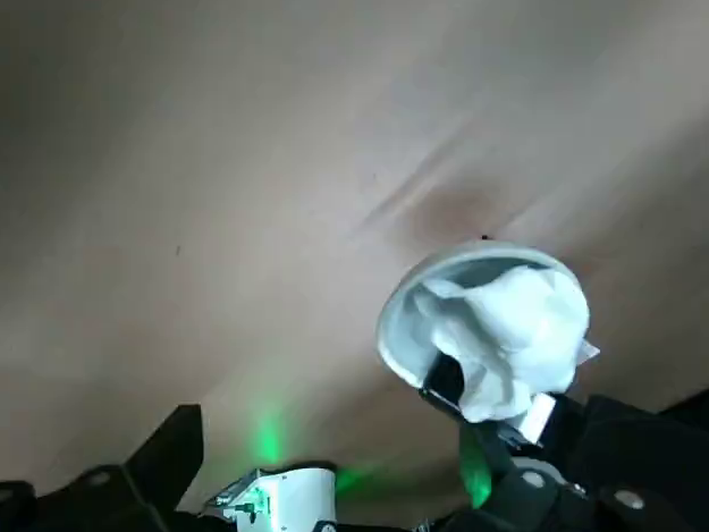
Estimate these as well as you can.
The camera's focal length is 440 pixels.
How far is it from pixel <17, 89> over to the cup at <406, 321>?
Answer: approx. 284 millimeters
camera to the cup at <406, 321> distance pls
Answer: approx. 262 millimeters
Estimate the distance that separates pixel <170, 82> and pixel <33, 28>.
Answer: approx. 76 millimeters
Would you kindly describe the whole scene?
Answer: A pale, cup-like container with crumpled white material inside is at the right, next to dark gripper parts. Black mechanical parts and a white component run along the bottom, with a green glow near them. The background is a blurry, plain beige-grey surface.
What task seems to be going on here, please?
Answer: A gripper seems to be handling a pale cup-like container with crumpled white material in it.
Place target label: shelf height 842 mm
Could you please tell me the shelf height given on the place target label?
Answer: 842 mm
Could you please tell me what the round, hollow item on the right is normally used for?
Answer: Holding things, such as drinks
